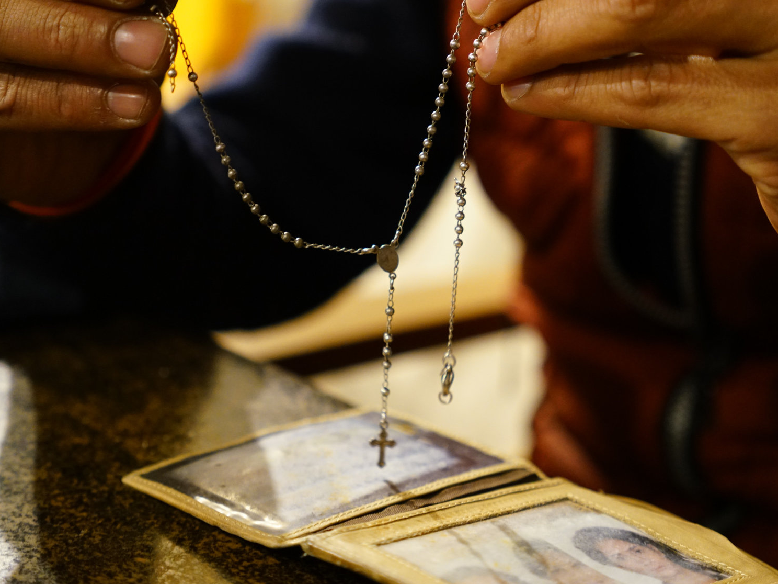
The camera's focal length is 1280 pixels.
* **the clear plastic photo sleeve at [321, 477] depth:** 30.8 centimeters.
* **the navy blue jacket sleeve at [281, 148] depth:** 49.9 centimeters.
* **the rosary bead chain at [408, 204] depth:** 31.4 centimeters.
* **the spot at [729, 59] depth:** 28.3 centimeters.
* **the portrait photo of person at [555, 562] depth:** 27.5 centimeters.
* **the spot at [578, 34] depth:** 28.6 centimeters.
